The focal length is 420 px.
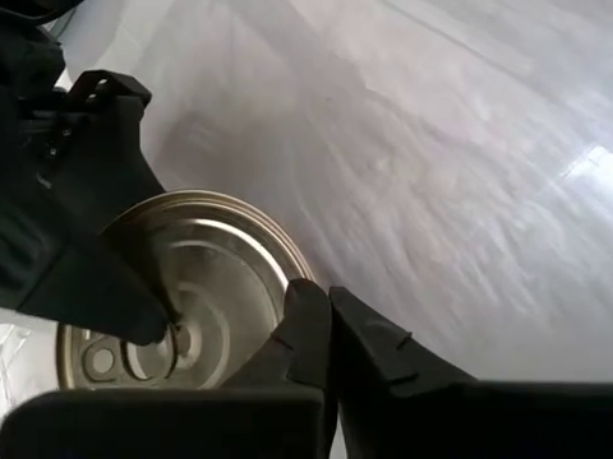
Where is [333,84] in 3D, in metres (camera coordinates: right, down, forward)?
(0.011, -0.057, 0.162)

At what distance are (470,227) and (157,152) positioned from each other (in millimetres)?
163

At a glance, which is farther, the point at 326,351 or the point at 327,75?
the point at 327,75

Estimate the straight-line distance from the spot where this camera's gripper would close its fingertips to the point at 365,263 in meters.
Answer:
0.039

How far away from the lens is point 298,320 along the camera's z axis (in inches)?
3.24

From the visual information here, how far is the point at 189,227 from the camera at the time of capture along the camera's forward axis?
5.18 inches

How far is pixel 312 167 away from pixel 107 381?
105mm

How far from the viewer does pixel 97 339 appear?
0.133 metres

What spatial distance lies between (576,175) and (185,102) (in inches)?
6.85

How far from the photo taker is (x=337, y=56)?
0.536ft

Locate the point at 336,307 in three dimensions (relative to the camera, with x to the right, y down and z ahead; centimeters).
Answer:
(0.6, 1.7, 9.1)

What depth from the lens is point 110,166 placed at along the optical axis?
0.515ft

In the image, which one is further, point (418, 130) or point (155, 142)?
point (155, 142)

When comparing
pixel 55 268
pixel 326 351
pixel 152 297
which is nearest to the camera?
pixel 326 351

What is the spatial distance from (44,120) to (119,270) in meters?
0.078

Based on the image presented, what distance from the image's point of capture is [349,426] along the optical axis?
0.269 ft

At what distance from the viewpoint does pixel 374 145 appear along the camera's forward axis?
0.149 metres

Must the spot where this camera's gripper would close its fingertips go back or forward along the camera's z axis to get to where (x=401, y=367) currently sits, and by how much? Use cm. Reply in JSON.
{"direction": "back", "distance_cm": 4.5}

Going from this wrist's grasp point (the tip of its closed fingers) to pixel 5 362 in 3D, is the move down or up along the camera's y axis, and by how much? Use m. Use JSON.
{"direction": "down", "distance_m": 0.075}

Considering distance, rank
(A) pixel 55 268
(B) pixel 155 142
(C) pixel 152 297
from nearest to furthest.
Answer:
(A) pixel 55 268 → (C) pixel 152 297 → (B) pixel 155 142

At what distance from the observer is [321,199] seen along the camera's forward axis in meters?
0.158

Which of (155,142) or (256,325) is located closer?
(256,325)

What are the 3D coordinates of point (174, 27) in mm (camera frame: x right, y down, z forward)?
(-74, -113, 225)

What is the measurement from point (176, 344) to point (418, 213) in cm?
8.9

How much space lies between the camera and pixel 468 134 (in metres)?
0.132

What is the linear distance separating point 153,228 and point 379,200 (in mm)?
77

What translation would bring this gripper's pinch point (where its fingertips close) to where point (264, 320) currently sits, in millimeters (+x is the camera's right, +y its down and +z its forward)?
(-18, 9, 17)
